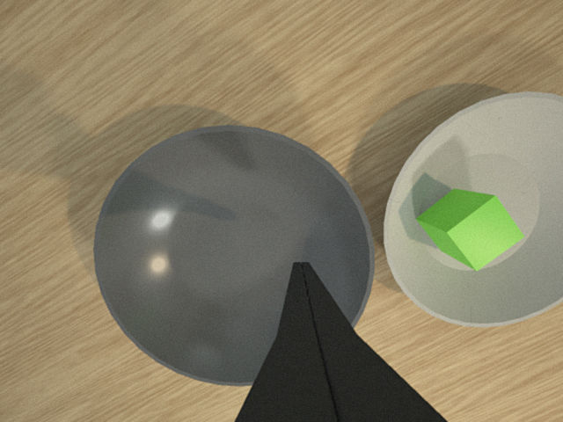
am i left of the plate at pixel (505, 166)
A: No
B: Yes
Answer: B
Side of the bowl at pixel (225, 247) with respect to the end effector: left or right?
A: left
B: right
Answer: A
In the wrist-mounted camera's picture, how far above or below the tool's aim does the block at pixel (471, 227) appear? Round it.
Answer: 2 centimetres up.
